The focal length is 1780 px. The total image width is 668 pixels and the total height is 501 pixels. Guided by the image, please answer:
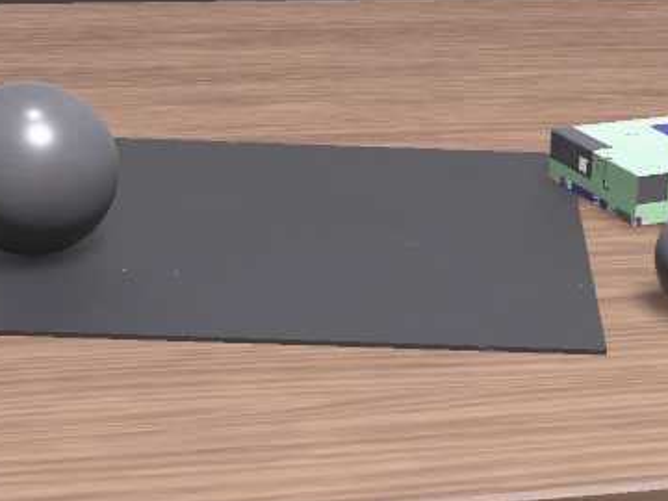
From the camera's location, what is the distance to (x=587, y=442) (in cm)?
55.3

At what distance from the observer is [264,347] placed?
62.2 cm

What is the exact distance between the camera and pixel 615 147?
0.768 m

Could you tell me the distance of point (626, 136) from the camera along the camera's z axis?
78.5cm

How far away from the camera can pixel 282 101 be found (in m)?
0.928

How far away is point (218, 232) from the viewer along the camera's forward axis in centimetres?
72.8

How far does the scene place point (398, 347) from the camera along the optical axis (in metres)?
0.622
